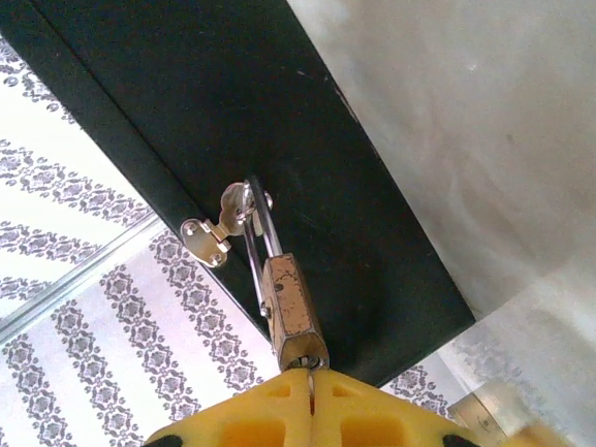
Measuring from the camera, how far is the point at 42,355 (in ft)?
2.864

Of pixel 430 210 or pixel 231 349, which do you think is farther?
pixel 231 349

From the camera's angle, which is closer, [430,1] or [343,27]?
[430,1]

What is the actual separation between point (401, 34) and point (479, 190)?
0.131 feet

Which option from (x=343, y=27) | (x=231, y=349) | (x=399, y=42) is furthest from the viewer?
(x=231, y=349)

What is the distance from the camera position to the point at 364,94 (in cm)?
13.3

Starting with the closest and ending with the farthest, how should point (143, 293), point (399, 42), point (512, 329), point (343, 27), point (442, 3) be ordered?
point (442, 3) < point (399, 42) < point (343, 27) < point (512, 329) < point (143, 293)

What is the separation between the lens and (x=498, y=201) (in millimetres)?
90

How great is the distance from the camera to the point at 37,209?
0.665m

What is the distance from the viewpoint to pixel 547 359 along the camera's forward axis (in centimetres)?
12.9

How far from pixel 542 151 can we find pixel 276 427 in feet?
0.210

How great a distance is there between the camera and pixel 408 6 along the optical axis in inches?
2.92

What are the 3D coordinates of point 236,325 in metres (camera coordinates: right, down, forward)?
(-0.124, 0.205, 0.811)

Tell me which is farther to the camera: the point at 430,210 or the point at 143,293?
the point at 143,293

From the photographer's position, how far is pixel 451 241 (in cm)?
14.7

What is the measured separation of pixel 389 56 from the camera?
96 mm

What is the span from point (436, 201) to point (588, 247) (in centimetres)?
6.7

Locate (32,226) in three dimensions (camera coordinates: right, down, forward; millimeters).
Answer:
(-450, 6, 692)

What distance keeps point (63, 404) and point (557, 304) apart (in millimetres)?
994

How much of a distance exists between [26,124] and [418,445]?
611mm

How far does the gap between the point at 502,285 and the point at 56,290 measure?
0.961m

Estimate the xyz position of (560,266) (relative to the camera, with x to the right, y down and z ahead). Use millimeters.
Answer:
(54, 9, 82)

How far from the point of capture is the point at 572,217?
0.221ft
